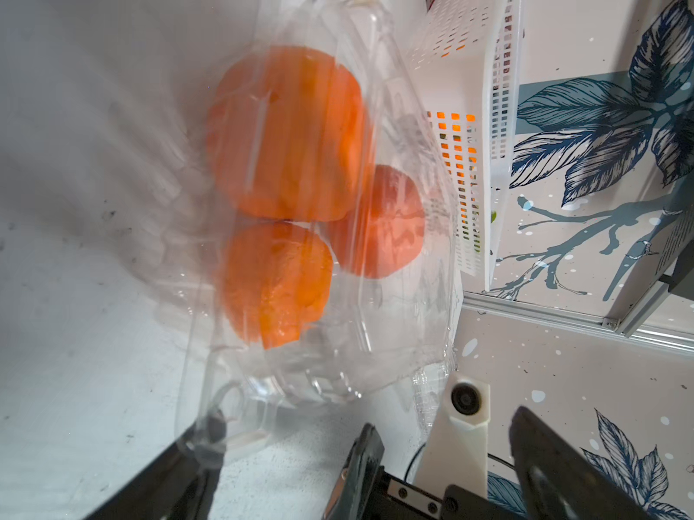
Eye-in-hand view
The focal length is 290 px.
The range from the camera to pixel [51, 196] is 0.104 m.
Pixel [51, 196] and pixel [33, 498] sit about 0.100 m from each other.
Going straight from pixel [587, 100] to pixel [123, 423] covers 0.602 m.
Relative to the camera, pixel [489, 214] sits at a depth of 0.308 m.
